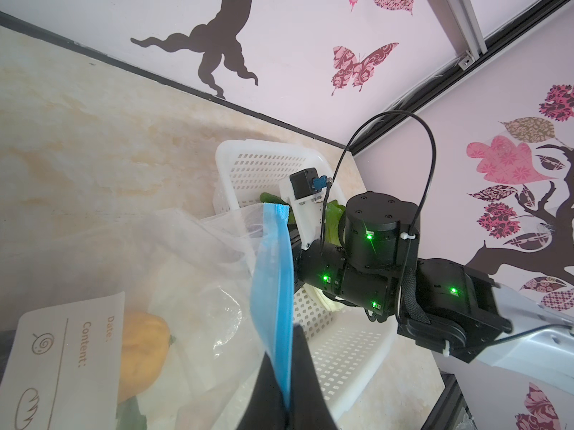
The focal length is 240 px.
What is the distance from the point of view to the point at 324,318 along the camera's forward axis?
1.533 ft

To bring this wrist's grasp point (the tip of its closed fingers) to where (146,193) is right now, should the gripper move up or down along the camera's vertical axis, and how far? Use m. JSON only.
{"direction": "up", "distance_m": 0.076}

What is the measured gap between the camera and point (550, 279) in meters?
0.57

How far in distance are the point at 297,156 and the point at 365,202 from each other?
0.23 metres

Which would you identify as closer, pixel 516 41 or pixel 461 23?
pixel 461 23

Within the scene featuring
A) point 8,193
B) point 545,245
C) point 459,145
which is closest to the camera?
point 8,193

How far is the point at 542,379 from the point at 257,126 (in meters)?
0.57

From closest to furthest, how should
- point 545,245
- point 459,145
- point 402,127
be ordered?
point 545,245
point 459,145
point 402,127

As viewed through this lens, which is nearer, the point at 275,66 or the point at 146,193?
the point at 146,193

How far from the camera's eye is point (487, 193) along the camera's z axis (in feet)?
2.12

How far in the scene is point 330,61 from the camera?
22.38 inches

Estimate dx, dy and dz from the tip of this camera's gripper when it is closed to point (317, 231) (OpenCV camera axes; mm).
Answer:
(40, -28, 204)

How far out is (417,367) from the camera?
60.4 cm

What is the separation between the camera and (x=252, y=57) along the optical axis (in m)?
0.49

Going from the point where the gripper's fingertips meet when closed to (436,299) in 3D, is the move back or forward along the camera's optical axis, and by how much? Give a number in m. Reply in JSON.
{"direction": "forward", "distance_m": 0.138}

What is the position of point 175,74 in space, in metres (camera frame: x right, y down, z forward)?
(-0.222, -0.262, 0.464)

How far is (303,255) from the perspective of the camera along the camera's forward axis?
11.85 inches

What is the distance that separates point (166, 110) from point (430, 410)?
816 millimetres

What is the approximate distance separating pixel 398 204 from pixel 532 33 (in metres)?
0.73

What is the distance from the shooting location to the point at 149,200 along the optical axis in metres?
0.34

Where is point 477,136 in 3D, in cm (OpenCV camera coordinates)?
(52.8, -20.4, 66.2)

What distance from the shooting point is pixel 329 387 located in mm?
306

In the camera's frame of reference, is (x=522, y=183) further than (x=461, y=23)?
Yes

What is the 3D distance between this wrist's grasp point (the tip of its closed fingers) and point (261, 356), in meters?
0.26

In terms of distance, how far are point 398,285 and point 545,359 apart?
130 mm

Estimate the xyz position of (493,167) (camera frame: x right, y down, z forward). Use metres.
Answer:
(0.548, -0.120, 0.637)

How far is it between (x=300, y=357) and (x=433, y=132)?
84.9cm
